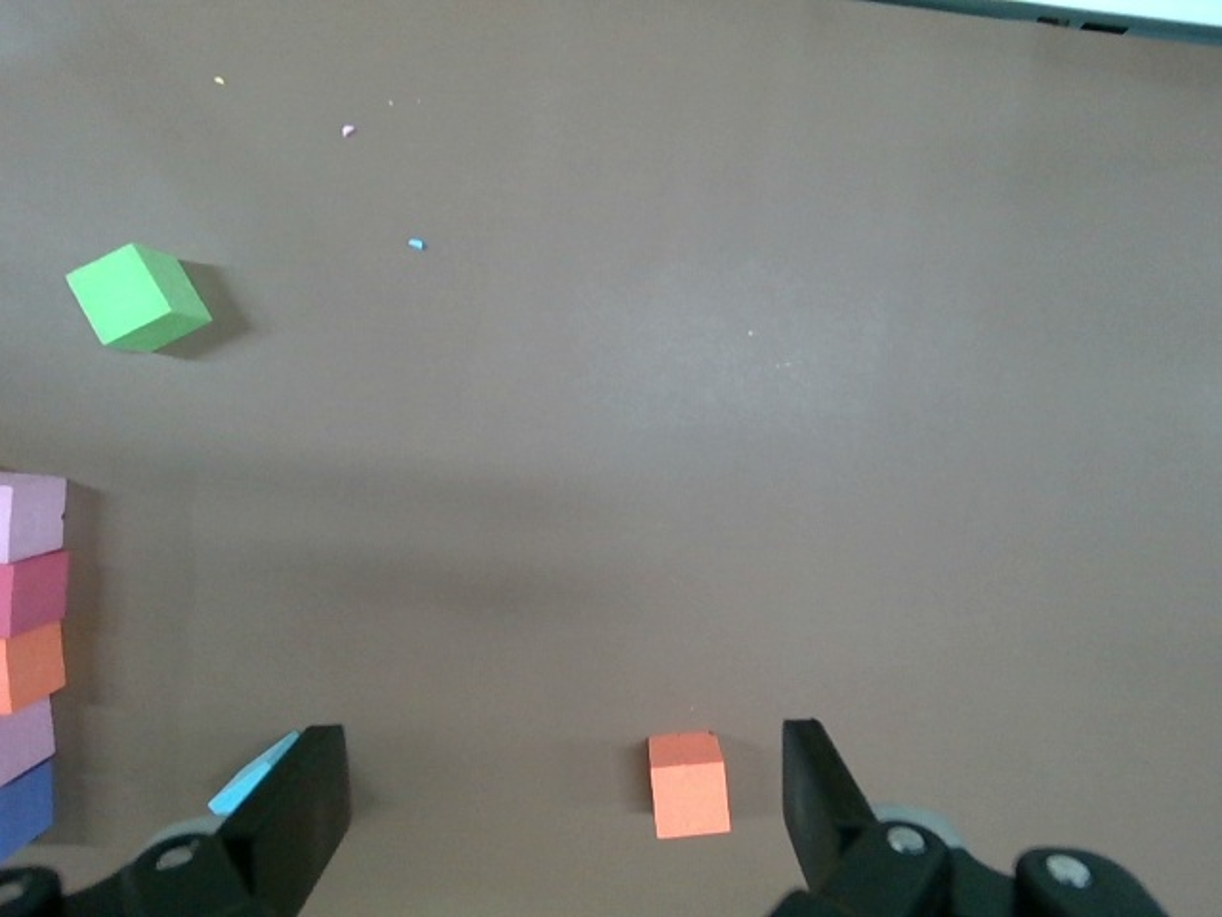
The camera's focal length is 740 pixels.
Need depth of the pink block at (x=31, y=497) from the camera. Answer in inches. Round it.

about 23 inches

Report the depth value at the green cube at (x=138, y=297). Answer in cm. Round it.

about 56 centimeters

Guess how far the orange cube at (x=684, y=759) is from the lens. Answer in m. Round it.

about 0.60 meters

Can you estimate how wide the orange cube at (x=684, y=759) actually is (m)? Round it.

about 0.06 meters

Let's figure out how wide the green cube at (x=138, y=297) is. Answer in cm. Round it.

about 8 centimeters

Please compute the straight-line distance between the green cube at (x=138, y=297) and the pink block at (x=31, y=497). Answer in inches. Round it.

about 8 inches

